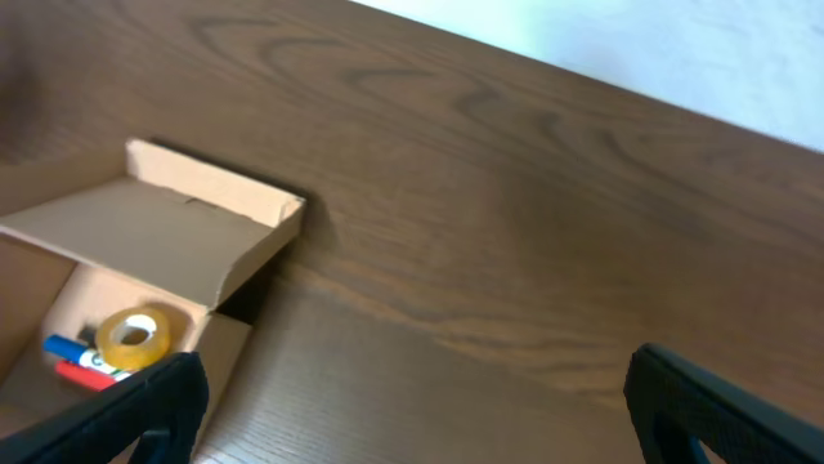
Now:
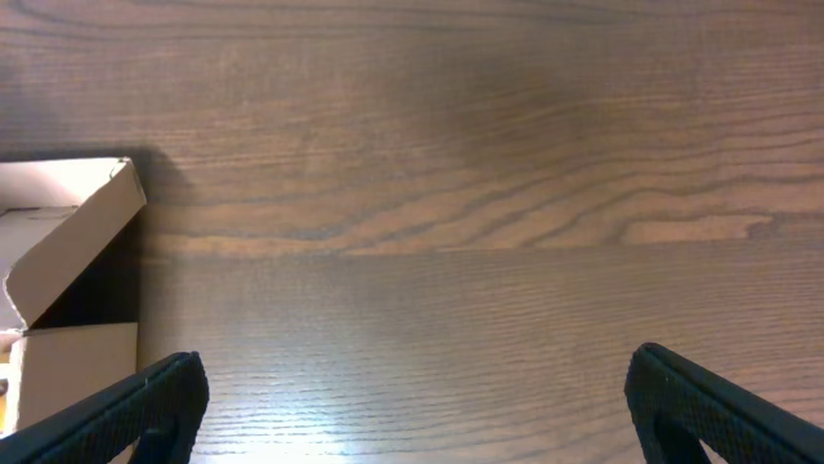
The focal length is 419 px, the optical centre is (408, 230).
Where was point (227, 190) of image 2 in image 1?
[361, 250]
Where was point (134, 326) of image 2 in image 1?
[250, 329]
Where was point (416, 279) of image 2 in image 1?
[483, 383]
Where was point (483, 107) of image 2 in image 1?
[580, 268]
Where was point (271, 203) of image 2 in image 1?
[390, 274]
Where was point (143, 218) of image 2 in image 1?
[291, 246]
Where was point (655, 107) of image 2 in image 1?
[719, 323]
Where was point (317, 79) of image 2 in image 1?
[460, 194]
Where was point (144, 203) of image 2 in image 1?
[297, 234]
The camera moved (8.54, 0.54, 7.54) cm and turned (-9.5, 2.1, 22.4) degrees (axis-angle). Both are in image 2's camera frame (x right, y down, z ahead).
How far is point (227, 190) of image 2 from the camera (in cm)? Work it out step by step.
Same point in image 1: (361, 250)
Lens distortion: small
Without the rotation = (361, 250) rotated by (9.5, -2.1, -22.4) degrees = (343, 202)
Parallax in x = 343 - 227 = 116 px
Pixels from centre = 343 - 408 = -65 px
Depth = (focal length * move right - pixels from centre * move ahead) / parallax = (419 * 8.54 - (-65) * 7.54) / 116 = (3578.26 - (-490.1)) / 116 = 4068.36 / 116 = 35.1 cm
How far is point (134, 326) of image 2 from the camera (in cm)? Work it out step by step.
Same point in image 1: (250, 329)
Lens distortion: small
Without the rotation = (250, 329) rotated by (9.5, -2.1, -22.4) degrees = (274, 314)
Parallax in x = 274 - 134 = 140 px
Pixels from centre = 274 - 408 = -134 px
Depth = (focal length * move right - pixels from centre * move ahead) / parallax = (419 * 8.54 - (-134) * 7.54) / 140 = (3578.26 - (-1010.36)) / 140 = 4588.62 / 140 = 32.8 cm
